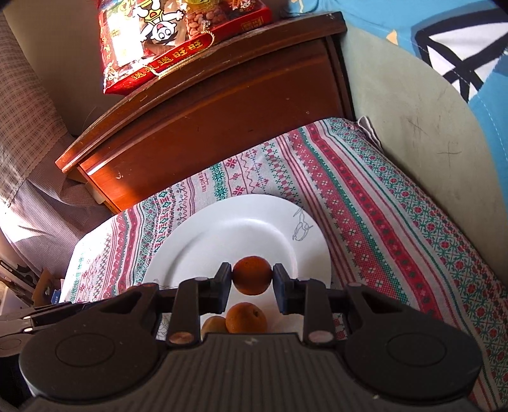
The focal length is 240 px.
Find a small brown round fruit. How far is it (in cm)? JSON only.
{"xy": [251, 276], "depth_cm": 13.4}
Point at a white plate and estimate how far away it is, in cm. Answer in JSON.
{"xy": [270, 228], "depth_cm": 24.0}
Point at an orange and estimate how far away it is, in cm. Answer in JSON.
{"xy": [244, 318], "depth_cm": 15.9}
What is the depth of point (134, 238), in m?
0.337
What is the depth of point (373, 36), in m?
0.162
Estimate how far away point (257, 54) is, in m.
0.238
